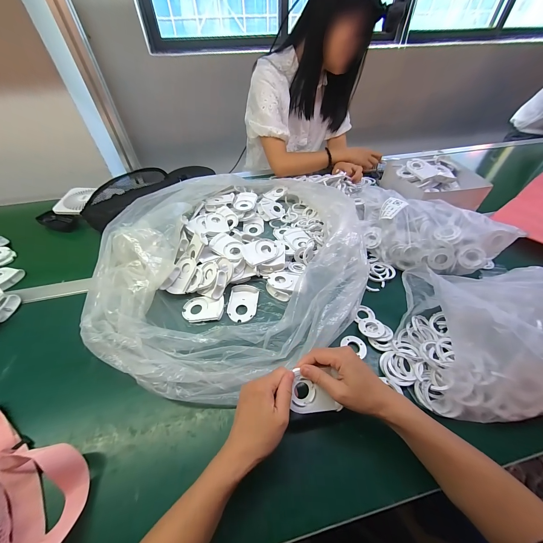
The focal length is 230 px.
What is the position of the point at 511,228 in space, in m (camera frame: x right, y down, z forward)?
(0.446, -0.080, 0.436)

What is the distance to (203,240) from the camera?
51.7cm

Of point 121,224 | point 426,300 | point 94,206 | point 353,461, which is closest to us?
point 353,461

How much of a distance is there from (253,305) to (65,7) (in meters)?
0.763

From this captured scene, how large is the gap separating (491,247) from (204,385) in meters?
0.583

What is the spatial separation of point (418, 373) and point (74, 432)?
51.9 centimetres

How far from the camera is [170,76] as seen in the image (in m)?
1.219

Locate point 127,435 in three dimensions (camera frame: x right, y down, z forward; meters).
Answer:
(-0.205, 0.234, 0.334)

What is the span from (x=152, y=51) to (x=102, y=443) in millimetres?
1632

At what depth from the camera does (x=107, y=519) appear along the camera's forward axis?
0.908ft

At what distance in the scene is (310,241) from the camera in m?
0.579

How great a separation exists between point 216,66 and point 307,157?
0.839m

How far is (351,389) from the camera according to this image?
290 mm

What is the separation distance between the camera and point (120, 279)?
1.476 ft

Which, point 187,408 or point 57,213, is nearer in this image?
point 187,408

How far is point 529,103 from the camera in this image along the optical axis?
1275 millimetres

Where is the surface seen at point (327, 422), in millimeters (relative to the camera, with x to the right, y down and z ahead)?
(82, 221, 342)

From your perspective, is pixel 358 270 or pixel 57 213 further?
pixel 57 213

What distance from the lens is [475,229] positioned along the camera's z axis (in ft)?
1.535

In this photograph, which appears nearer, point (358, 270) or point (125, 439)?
point (125, 439)

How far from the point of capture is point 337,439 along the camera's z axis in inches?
12.95

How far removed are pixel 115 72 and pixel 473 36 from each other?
214.6 centimetres

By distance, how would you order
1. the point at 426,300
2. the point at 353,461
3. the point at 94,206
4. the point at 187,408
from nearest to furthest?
the point at 353,461
the point at 187,408
the point at 426,300
the point at 94,206
